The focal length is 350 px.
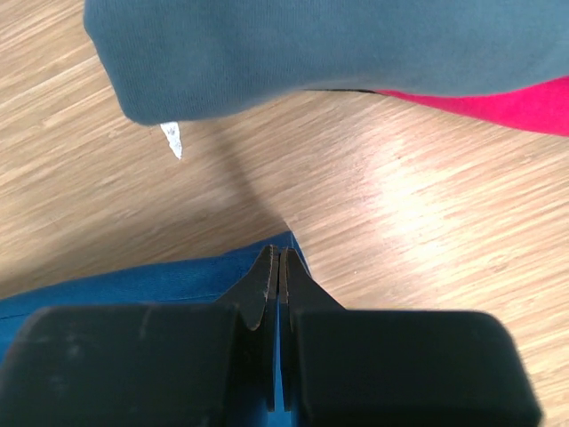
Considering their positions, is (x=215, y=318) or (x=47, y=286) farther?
(x=47, y=286)

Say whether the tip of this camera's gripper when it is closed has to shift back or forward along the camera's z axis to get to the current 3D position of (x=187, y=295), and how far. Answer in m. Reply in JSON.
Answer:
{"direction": "forward", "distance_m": 0.025}

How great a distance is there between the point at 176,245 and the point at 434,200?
16.4 centimetres

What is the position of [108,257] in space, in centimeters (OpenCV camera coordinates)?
(-11.4, 2.9, 22.3)

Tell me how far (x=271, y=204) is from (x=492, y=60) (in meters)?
0.134

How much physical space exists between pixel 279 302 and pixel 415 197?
15.5 centimetres

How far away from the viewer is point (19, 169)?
210 mm

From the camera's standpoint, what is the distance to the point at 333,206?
0.215 meters

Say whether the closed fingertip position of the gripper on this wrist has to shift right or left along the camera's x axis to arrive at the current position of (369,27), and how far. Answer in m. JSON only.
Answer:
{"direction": "right", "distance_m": 0.026}

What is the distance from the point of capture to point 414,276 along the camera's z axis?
8.92 inches

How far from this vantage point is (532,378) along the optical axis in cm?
24.6

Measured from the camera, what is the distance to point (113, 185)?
0.212 metres

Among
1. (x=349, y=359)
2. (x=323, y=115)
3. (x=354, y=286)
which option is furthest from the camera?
(x=354, y=286)

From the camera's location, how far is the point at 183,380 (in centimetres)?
3.1

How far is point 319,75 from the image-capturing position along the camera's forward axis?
104 millimetres

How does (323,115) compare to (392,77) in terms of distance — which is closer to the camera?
(392,77)

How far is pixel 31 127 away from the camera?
8.01 inches

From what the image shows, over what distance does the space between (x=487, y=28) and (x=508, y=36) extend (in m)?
0.010

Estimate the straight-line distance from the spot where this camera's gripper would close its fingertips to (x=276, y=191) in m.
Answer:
0.071

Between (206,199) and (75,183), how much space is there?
0.081m

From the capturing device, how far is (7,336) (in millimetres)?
217

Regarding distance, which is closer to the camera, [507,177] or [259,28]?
[259,28]

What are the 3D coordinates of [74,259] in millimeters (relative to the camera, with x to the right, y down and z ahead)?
(-137, 30, 224)

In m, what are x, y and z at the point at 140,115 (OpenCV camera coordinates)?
(-0.044, -0.029, 0.104)

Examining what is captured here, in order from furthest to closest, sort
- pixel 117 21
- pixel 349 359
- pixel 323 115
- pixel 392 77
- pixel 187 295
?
1. pixel 323 115
2. pixel 187 295
3. pixel 392 77
4. pixel 117 21
5. pixel 349 359

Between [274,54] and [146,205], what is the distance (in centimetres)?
15.1

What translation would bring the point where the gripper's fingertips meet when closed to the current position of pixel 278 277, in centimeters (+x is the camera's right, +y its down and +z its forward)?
(0.1, 0.2, -4.1)
